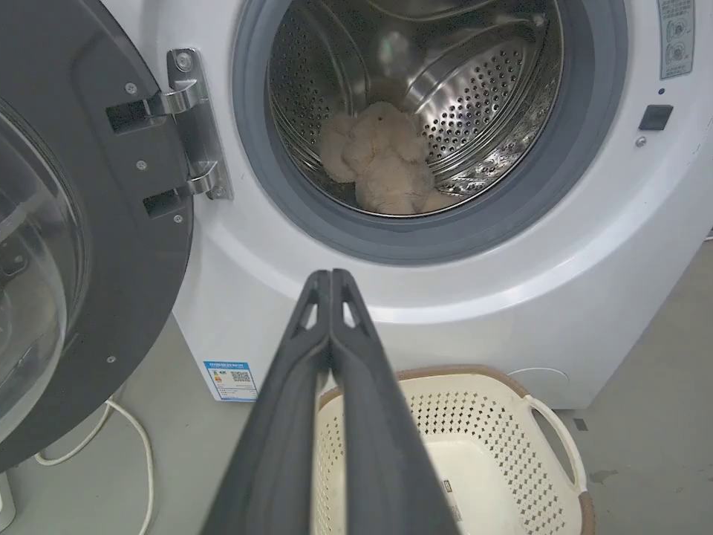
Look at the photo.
(1) From where the camera sits, does the spot at (702, 378) lie nearer than the spot at (174, 227)?
Options: Yes | No
Solution: No
(2) which one is more distant the spot at (524, 199) or the spot at (393, 169)
Options: the spot at (393, 169) | the spot at (524, 199)
Solution: the spot at (393, 169)
(3) Which is the closer of the two, the spot at (395, 182) or the spot at (92, 281)?
Options: the spot at (92, 281) | the spot at (395, 182)
Solution: the spot at (92, 281)
(4) the camera and the spot at (441, 39) more than 100 cm apart?
Options: Yes | No
Solution: No
(5) how far the spot at (92, 281) from the spot at (524, 199)
Options: 67.9 cm | 111.4 cm | 41.4 cm
Solution: 41.4 cm
